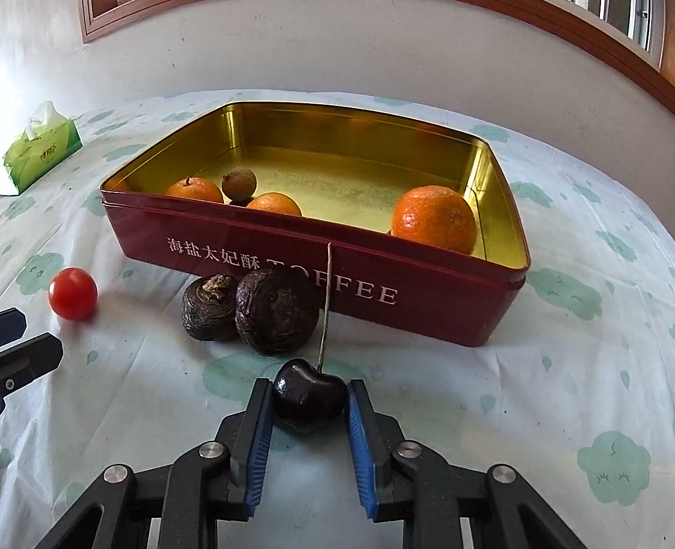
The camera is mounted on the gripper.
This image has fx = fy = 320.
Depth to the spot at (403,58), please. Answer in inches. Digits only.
19.7
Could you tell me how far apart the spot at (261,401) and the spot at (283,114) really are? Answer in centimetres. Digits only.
25.6
